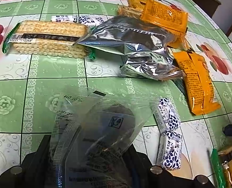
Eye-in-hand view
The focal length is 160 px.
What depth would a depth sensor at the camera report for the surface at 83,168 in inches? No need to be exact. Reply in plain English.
Somewhere near 3 inches.
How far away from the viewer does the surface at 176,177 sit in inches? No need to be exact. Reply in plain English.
It's about 3 inches away.
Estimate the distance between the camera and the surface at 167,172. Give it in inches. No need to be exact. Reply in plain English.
Approximately 3 inches.
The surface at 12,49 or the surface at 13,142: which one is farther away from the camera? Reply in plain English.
The surface at 12,49 is deeper.
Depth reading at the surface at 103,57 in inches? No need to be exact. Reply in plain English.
The surface at 103,57 sits about 7 inches away.
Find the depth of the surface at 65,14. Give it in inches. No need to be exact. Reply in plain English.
The surface at 65,14 sits about 9 inches away.
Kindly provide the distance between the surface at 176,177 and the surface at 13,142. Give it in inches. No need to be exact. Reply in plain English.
I'd say 5 inches.
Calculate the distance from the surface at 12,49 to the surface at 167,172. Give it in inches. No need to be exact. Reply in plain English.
Just about 8 inches.
